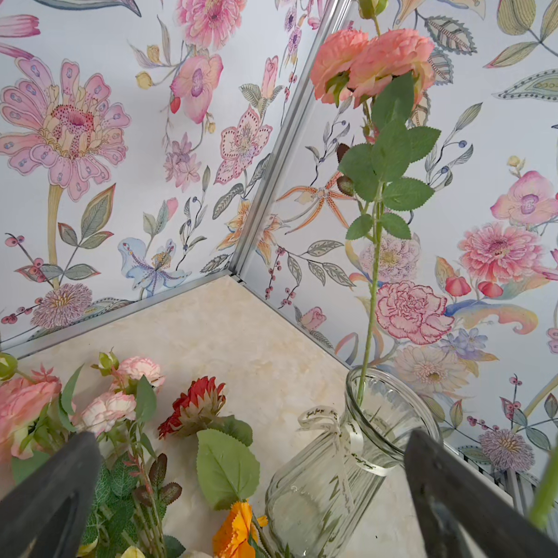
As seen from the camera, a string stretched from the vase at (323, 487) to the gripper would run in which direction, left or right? left
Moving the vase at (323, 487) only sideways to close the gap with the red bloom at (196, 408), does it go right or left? left
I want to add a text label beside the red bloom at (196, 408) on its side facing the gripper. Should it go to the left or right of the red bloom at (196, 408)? right
